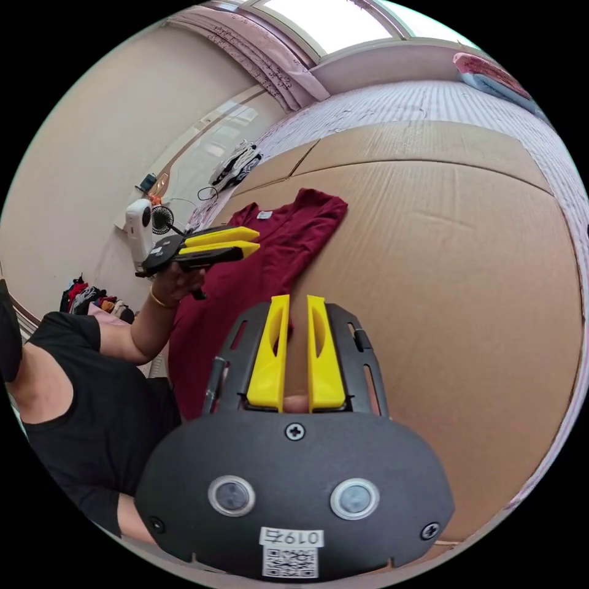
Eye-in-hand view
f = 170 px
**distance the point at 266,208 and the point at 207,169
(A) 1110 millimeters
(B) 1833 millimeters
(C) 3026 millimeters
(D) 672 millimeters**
B

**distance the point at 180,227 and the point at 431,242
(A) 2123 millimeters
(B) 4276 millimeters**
A

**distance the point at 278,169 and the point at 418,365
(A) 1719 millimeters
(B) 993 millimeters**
B

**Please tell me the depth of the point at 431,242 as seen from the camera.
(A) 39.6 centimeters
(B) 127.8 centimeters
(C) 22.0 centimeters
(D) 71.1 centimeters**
C

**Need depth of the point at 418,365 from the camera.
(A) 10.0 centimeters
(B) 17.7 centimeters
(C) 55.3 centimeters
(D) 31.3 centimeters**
B

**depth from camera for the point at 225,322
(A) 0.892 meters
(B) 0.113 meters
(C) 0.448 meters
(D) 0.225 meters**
C

